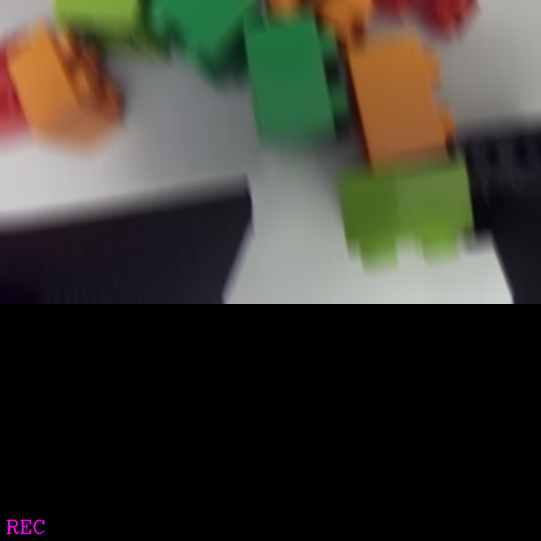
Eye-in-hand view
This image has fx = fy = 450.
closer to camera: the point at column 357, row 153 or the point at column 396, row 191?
point at column 396, row 191
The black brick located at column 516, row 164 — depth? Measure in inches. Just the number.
4.3
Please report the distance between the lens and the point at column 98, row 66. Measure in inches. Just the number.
5.8
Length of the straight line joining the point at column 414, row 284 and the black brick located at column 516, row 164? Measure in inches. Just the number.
1.9
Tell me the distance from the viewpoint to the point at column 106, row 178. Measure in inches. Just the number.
6.0
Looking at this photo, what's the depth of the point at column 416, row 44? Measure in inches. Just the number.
4.2
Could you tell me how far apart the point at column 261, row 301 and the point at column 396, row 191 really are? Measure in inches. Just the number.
2.4
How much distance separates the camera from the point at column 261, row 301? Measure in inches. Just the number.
5.5
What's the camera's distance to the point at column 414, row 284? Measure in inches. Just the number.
5.2
